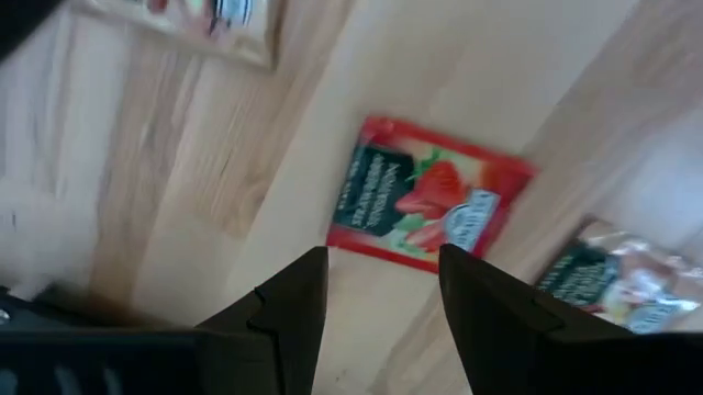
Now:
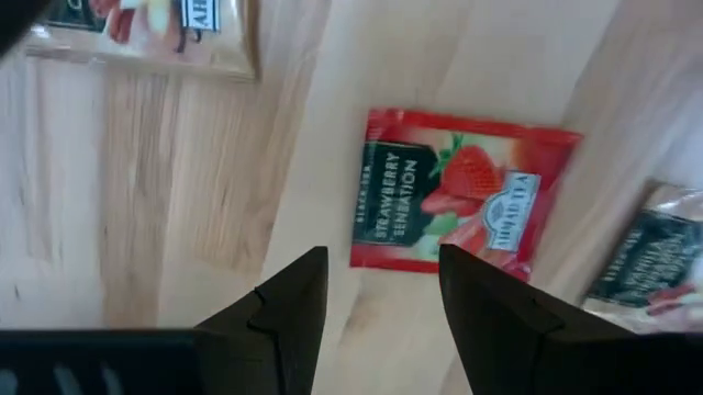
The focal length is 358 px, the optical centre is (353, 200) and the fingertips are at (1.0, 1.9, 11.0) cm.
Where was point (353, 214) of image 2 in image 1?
[336, 201]
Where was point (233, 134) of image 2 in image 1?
[242, 113]
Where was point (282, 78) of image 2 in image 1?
[295, 74]
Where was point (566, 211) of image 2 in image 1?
[514, 230]
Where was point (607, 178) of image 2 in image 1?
[553, 208]
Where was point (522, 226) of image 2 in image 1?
[477, 236]
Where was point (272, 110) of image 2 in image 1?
[281, 99]
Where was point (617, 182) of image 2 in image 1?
[561, 213]
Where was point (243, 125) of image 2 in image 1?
[253, 107]
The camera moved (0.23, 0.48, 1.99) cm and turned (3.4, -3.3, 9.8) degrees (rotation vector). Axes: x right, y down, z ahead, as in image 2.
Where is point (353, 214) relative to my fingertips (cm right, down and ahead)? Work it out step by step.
In image 1: (336, 201)
Lens distortion: small
With the camera's turn undone = (336, 201) rotated by (-3.4, 3.3, -9.8) degrees = (359, 223)
Disparity in y = 223 - 214 = 9 px, too small to triangulate
Depth ≈ 14.3 cm
Right of the camera = (x - centre x) * depth / focal length = (353 - 353) * 14.3 / 358 = 0.0 cm
Down from the camera = (y - centre y) * depth / focal length = (214 - 200) * 14.3 / 358 = 0.6 cm
Offset = (right, down, depth) - fingertips = (0.0, 0.6, 14.3) - (1.0, 1.9, 11.0) = (-1.0, -1.3, 3.3) cm
Between the fingers? no
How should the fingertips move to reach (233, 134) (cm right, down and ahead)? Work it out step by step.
In image 1: (242, 113)
Lens distortion: small
With the camera's turn undone = (242, 113) rotated by (-3.4, 3.3, -9.8) degrees = (254, 154)
Disparity in x = 254 - 233 = 21 px
Pixels from centre = 254 - 353 = -99 px
Depth = (focal length * move right - pixels from centre * move ahead) / disparity = (358 * 0.23 - (-99) * 1.99) / 21 = (82.34 - (-197.01)) / 21 = 279.35 / 21 = 13.3 cm
Right of the camera = (x - centre x) * depth / focal length = (233 - 353) * 13.3 / 358 = -4.5 cm
Down from the camera = (y - centre y) * depth / focal length = (134 - 200) * 13.3 / 358 = -2.5 cm
Offset = (right, down, depth) - fingertips = (-4.5, -2.5, 13.3) - (1.0, 1.9, 11.0) = (-5.5, -4.4, 2.3) cm
Between the fingers? no
